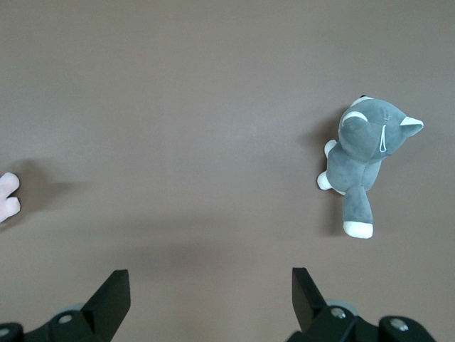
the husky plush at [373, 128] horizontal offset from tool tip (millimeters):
261 to the right
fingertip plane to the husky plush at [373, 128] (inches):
12.4
